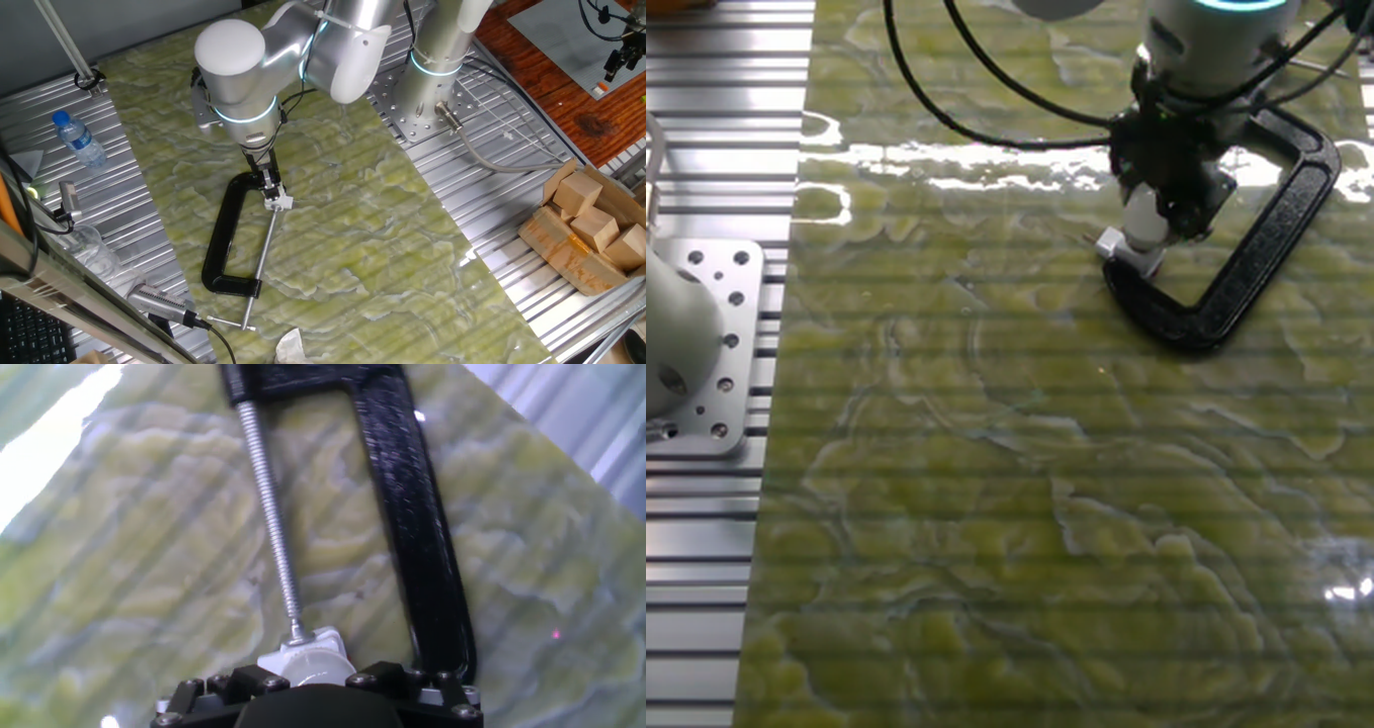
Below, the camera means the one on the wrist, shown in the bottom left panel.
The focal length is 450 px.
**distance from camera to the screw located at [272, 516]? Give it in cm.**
Depth: 32.2 centimetres.

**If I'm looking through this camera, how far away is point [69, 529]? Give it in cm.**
About 34.0 centimetres.

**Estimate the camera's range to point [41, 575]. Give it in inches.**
Looks like 13.3 inches.

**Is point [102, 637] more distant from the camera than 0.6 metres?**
No.

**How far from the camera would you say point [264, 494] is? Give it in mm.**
The depth is 321 millimetres.

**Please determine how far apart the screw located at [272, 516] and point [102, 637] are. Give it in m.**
Roughly 0.157 metres in a straight line.

